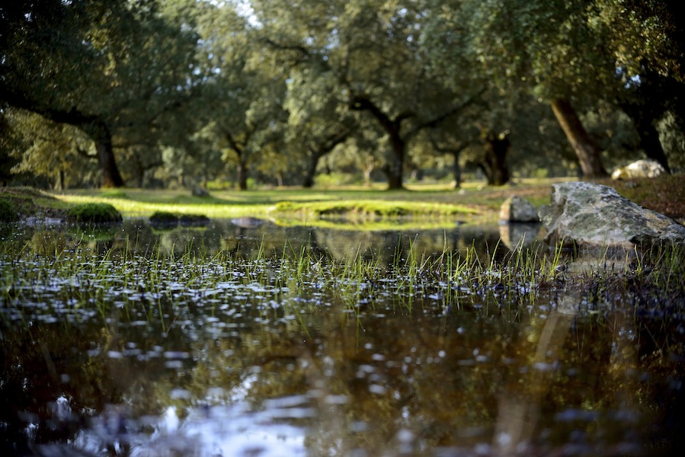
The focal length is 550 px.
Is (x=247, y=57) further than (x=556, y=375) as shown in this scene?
Yes

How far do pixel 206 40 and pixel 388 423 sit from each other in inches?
1681

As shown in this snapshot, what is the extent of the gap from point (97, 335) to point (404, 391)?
2.86 metres

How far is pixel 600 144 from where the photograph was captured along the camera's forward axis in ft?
177

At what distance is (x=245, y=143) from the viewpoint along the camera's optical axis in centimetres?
5769

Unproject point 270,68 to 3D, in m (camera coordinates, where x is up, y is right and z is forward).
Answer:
(12.69, -5.73, 43.78)

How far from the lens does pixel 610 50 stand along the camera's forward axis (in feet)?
64.8

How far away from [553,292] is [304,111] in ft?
116

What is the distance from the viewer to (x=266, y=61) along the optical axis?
4269cm

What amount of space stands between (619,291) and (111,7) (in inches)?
671

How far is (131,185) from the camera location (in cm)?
6531

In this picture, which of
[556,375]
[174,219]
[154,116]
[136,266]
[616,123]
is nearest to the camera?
[556,375]

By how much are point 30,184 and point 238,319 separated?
30.7 m

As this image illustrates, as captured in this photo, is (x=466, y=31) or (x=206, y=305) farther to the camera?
(x=466, y=31)

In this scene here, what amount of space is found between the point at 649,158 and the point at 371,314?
3312 cm

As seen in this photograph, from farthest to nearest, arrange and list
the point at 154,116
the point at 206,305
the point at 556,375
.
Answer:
the point at 154,116 → the point at 206,305 → the point at 556,375

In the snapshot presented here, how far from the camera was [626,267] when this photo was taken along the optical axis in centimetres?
859

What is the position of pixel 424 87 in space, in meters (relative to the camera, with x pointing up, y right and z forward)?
(11.22, 6.51, 44.16)

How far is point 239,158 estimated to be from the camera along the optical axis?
5828 centimetres

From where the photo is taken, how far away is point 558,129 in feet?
174

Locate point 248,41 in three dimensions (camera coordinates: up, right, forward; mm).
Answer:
(13766, -6897, 40719)

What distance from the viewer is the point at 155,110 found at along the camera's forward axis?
38.4 meters

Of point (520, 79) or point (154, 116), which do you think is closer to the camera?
point (520, 79)
